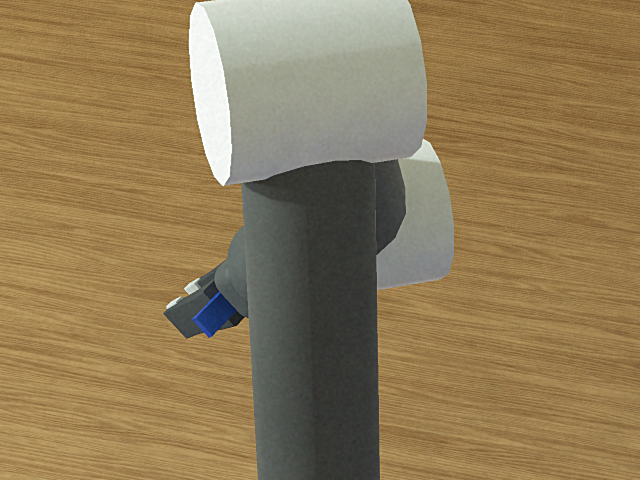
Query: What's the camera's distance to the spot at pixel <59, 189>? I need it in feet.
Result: 8.4 feet
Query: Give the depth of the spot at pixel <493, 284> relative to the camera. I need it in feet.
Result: 8.0 feet
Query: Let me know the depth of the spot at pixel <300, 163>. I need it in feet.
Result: 2.5 feet
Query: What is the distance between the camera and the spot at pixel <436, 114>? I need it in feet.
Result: 9.0 feet
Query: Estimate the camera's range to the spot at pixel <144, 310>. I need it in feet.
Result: 7.8 feet
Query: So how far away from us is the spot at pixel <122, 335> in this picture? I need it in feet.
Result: 7.7 feet
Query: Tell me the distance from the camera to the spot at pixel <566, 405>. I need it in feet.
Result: 7.4 feet
